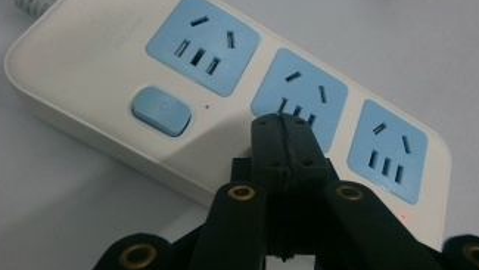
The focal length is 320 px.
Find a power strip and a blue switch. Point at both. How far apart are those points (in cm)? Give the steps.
Power strip: pixel (145, 67), depth ≈ 10.9 cm
Blue switch: pixel (159, 109), depth ≈ 10.5 cm
Gap across the image ≈ 1.6 cm
Depth gap = 10.9 - 10.5 = 0.4 cm
Straight-line distance = sqrt(gap across the image^2 + depth gap^2) = sqrt(1.6^2 + 0.4^2) = 1.6 cm
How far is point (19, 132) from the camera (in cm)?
11.6
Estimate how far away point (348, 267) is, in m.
0.06
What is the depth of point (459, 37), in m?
0.22
